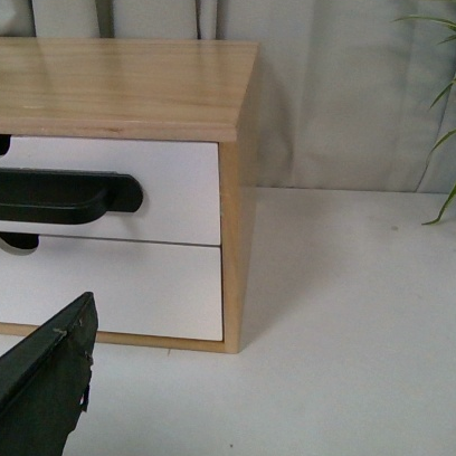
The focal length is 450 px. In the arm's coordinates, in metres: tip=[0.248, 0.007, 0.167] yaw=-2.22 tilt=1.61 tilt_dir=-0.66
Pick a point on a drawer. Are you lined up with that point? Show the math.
Drawer: pixel (173, 186)
Spot straight below the gripper: below the image
Error right in the image: about -0.048 m
Error up in the image: about 0.188 m
Image right, in the arm's axes = (cos(yaw), sin(yaw)) = (cos(-2.22), sin(-2.22)) = (-0.605, -0.797)
Image up, in the arm's axes = (-sin(yaw), cos(yaw)) = (0.797, -0.605)
Move = error right * image right + error up * image up = -0.048 * (-0.605, -0.797) + 0.188 * (0.797, -0.605) = (0.179, -0.075) m
Target = tip + move = (0.248, 0.007) + (0.179, -0.075) = (0.427, -0.068) m
Distance to move = sqrt(0.179^2 + (-0.075)^2) = 0.194 m
Lined up (within 0.02 m)? 0.194 >= 0.02, so no
